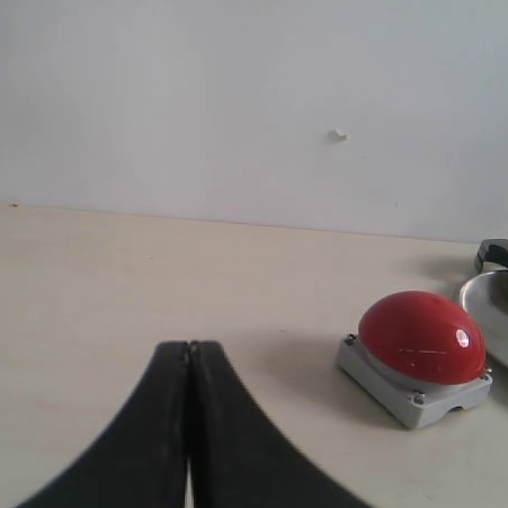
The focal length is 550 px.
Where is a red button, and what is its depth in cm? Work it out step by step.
Location: (419, 332)
Edge pixels: (411, 377), (438, 295)
Apparent size = √((438 - 411)² + (377 - 295)²) = 86 px
True size ≈ 6.8 cm
Depth = focal length · true size / apparent size = 550 · 6.8 / 86 = 43.5 cm
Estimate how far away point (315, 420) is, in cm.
40.6
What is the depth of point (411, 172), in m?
0.662
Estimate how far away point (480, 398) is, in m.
0.426
